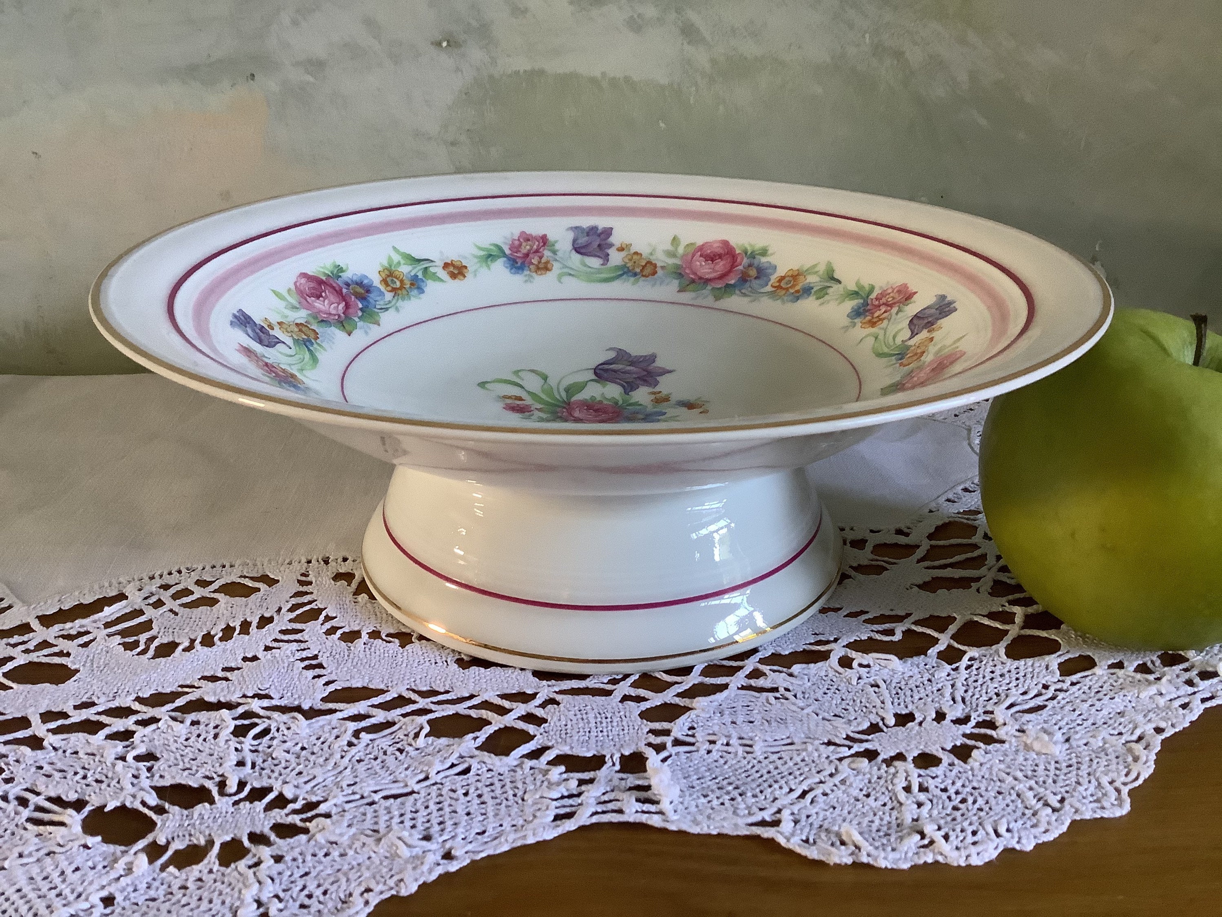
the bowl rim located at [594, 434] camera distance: 28 cm
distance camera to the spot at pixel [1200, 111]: 49 cm
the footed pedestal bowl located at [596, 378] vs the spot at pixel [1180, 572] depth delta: 7 cm
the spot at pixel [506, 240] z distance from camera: 44 cm
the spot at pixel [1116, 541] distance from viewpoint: 34 cm
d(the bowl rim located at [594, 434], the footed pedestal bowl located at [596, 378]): 12 cm
